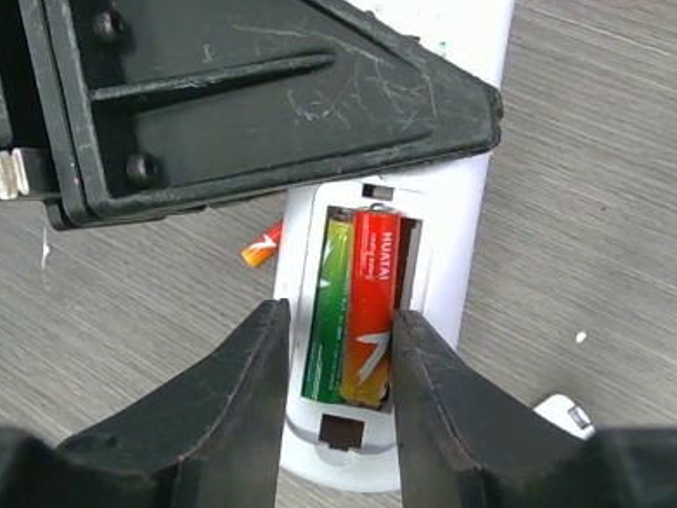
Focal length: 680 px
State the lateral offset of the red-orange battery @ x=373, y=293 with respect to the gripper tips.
Right 8mm.
